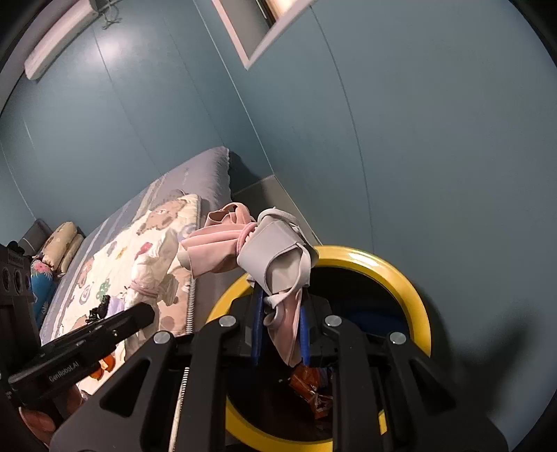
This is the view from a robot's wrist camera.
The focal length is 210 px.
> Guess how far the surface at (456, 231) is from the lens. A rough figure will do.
Its depth is about 0.16 m.
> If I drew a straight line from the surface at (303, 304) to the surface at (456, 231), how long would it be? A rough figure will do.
The distance is about 0.18 m.
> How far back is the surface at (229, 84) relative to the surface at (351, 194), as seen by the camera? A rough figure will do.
Something like 0.93 m.
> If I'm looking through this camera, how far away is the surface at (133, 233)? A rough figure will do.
It's roughly 0.69 m from the lens.
